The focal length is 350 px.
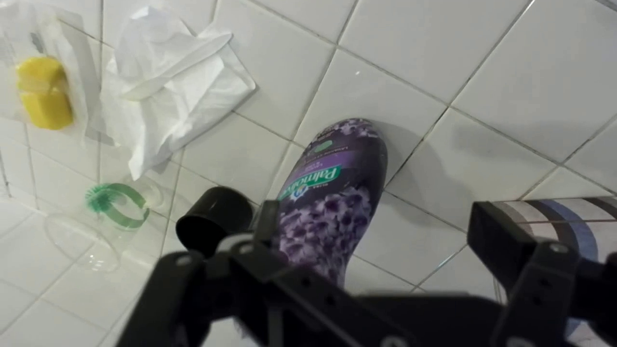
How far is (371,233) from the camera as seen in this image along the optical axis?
42.5 cm

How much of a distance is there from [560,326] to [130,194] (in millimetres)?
457

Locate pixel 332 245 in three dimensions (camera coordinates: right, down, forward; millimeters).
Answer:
(15, 45, 224)

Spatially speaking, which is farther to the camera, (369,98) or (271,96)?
(271,96)

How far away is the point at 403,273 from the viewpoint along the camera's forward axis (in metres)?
0.448

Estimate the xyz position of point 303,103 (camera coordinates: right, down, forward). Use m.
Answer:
(-0.006, -0.070, 0.348)

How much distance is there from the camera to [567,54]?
0.872ft

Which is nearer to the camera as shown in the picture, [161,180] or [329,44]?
[329,44]

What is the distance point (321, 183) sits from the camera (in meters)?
0.257

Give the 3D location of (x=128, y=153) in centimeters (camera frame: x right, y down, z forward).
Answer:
(-23.3, -2.7, 45.6)

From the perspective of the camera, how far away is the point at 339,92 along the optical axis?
33.2 centimetres

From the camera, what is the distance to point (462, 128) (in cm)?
32.0

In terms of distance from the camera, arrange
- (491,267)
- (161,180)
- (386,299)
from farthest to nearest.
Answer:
1. (161,180)
2. (491,267)
3. (386,299)

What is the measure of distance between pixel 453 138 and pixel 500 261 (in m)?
0.212

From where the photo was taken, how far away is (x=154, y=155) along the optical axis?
1.375 ft

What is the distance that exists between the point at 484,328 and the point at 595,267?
5.9 centimetres

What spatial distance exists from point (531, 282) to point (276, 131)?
0.308 m

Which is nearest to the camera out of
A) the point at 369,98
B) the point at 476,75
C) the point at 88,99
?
the point at 476,75

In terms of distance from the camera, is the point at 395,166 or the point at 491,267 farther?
the point at 395,166

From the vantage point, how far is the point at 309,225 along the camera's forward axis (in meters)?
0.228

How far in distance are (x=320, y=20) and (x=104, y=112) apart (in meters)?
0.287

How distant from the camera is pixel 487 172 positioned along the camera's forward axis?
0.338m

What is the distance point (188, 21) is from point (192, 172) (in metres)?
0.186
